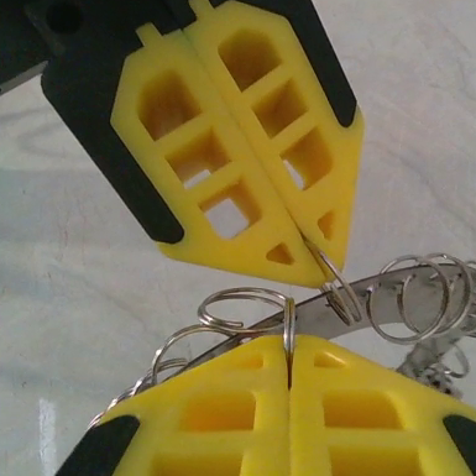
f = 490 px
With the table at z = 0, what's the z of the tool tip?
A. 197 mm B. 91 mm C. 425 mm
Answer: A
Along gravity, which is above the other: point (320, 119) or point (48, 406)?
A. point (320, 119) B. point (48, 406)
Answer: A
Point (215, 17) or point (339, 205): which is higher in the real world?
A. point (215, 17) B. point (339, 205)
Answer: A
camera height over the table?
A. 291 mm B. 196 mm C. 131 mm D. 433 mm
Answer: A
